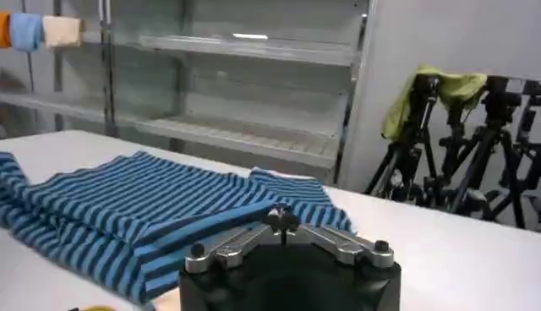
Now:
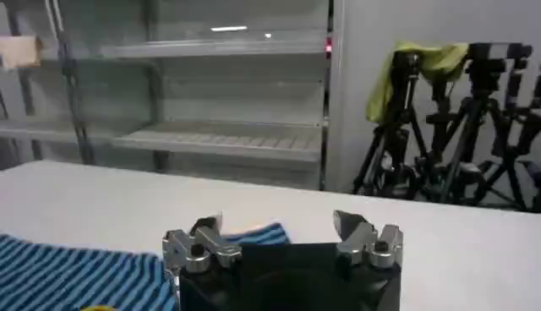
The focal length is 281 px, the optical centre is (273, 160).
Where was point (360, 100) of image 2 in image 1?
[376, 117]
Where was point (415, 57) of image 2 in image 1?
[436, 80]
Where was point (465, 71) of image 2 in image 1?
[481, 101]
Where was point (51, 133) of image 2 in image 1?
[79, 110]
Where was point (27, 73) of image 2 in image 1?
[61, 53]
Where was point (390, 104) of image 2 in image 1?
[406, 123]
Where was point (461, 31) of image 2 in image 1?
[482, 64]
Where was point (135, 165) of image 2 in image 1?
hidden
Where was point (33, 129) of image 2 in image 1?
[61, 104]
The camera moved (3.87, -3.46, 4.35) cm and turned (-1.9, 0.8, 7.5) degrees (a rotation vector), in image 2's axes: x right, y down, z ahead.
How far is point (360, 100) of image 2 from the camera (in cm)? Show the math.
Same point in image 1: (376, 117)
Lens distortion: small
Without the rotation = (376, 117) rotated by (1.9, -0.8, -7.5) degrees = (365, 95)
Shift in x = 365 - 360 = 5 px, too small to triangulate
Depth ≈ 134.0 cm
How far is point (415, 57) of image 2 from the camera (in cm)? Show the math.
Same point in image 1: (436, 80)
Lens distortion: small
Without the rotation = (436, 80) rotated by (1.9, -0.8, -7.5) degrees = (420, 50)
Shift in y = 50 - 57 = -7 px, too small to triangulate
Depth ≈ 83.1 cm
